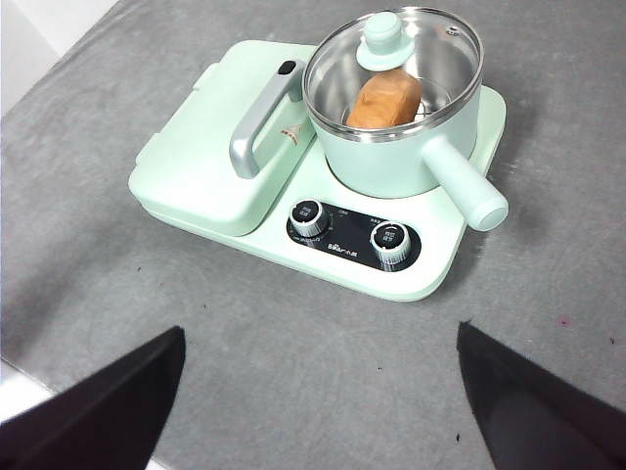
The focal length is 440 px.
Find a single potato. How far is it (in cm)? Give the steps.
Location: (384, 99)
Opposite edges: (360, 90), (414, 115)
Size in the image = √((414 - 360)² + (115 - 90)²) = 60 px
Real size ≈ 5.2 cm
Distance from the camera = focal length × real size / size in the image = 440 × 5.2 / 60 = 38.1 cm
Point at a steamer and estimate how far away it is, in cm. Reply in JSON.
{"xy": [390, 157], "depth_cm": 36.8}
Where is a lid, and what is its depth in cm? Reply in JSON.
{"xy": [390, 50], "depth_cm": 35.3}
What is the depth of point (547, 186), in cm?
45.0
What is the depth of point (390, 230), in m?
0.382
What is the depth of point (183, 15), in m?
0.828
